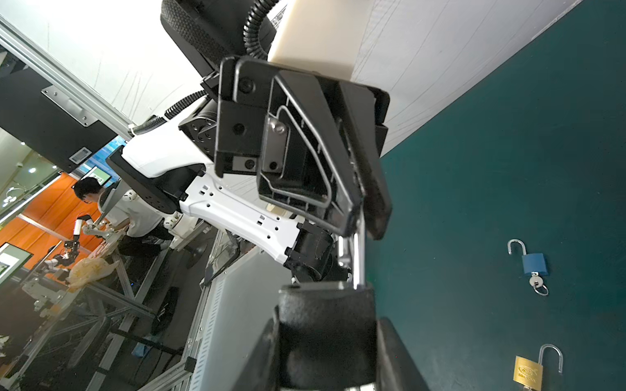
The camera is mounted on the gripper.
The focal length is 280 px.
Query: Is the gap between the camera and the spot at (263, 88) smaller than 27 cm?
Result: yes
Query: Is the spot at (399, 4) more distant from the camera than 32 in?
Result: no
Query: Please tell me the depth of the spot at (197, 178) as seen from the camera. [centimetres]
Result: About 47.1 cm.
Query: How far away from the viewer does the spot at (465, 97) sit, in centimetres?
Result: It's 63.3 cm away.
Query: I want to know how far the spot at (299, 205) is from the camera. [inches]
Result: I'd estimate 5.3 in.
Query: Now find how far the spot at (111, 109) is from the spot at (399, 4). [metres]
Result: Looks like 0.708 m.
